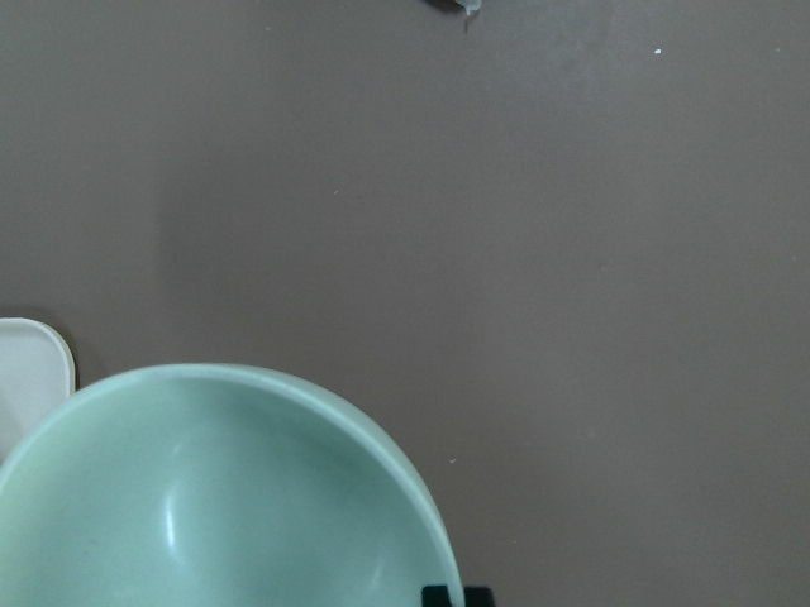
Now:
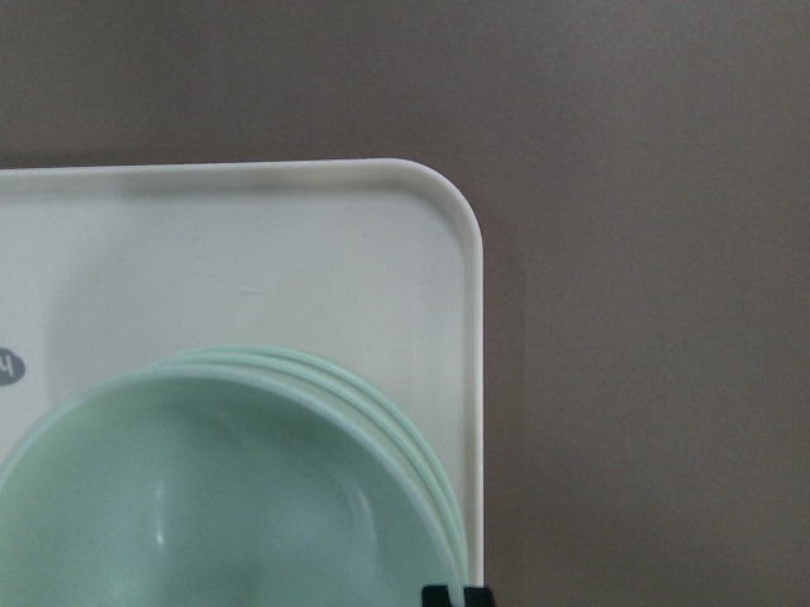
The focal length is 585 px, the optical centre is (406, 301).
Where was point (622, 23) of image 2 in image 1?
[155, 238]
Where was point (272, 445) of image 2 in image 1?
out of view
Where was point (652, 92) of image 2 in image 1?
[172, 278]
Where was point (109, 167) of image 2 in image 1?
out of view
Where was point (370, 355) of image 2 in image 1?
[21, 430]
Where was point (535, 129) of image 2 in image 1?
[111, 298]
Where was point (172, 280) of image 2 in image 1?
out of view
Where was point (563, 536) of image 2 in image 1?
hidden
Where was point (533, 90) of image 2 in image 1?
[109, 275]
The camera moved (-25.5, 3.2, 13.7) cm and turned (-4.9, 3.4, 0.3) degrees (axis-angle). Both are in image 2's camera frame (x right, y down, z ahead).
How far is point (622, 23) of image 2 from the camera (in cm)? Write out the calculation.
Match in image 1: (155, 238)
Lens distortion: small
Corrected for the turn = (155, 238) rotated by (4.9, -3.4, -0.3) degrees = (109, 186)
Shift in x = 109 - 622 = -513 px
Pixels from centre = 109 - 406 = -297 px
Depth = (focal length * move right - pixels from centre * move ahead) / shift = (585 * (-25.5) - (-297) * 13.7) / (-513) = (-14917.5 - (-4068.9)) / (-513) = -10848.6 / (-513) = 21.1 cm
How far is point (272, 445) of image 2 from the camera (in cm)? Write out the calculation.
Match in image 1: out of view, so can't triangulate
Estimated depth ~ 20.3 cm
